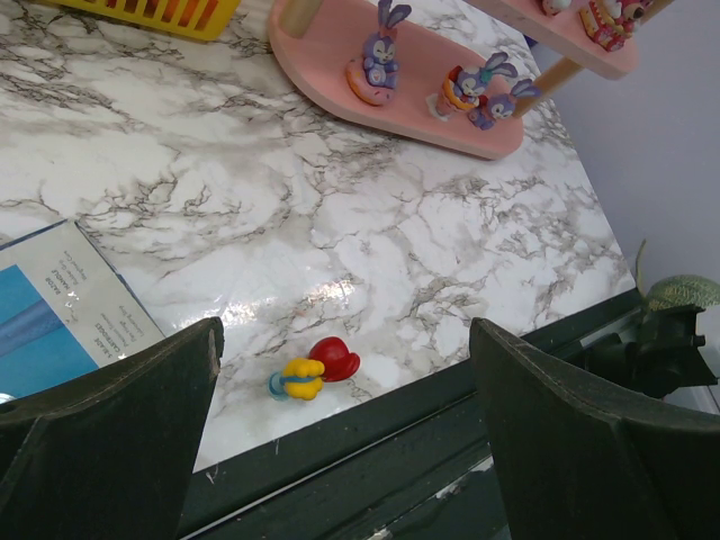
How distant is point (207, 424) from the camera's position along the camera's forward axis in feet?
1.039

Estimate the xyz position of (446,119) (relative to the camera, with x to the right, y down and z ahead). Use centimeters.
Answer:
(10.3, -19.3, 54.6)

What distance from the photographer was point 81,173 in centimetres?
32.5

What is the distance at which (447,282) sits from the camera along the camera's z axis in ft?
1.638

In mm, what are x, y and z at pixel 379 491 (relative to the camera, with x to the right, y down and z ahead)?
(14, 183, 372)

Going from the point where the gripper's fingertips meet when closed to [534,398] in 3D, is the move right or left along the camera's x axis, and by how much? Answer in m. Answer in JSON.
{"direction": "right", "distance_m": 0.043}

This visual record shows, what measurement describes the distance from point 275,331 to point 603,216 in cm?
65.7

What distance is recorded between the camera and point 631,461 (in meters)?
0.061

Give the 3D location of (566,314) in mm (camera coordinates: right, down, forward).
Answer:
(282, 54, 608)

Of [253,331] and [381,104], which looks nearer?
[253,331]

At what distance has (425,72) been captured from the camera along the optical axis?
562mm

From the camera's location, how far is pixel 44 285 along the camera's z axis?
0.870 feet

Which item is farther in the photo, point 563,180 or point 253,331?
point 563,180

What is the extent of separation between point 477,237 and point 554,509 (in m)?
0.490

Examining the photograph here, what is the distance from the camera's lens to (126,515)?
91mm

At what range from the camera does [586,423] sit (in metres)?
0.072

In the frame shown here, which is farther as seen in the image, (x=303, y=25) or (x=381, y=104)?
(x=381, y=104)

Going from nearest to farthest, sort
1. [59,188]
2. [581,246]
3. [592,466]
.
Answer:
[592,466]
[59,188]
[581,246]

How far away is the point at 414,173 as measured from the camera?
530 mm

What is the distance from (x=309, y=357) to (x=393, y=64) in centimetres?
32.6

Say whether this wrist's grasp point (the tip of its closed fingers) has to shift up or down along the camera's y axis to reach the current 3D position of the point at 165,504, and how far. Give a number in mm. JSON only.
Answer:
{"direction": "down", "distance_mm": 38}

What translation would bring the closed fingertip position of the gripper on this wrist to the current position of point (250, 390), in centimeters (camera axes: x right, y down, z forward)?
(-8.1, 7.1, 19.2)

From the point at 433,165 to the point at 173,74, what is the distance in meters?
0.309

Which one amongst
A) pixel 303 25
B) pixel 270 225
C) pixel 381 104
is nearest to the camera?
pixel 270 225

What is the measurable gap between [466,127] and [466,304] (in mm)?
236

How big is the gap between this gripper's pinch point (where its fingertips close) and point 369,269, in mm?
297

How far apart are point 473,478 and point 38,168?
44.9cm
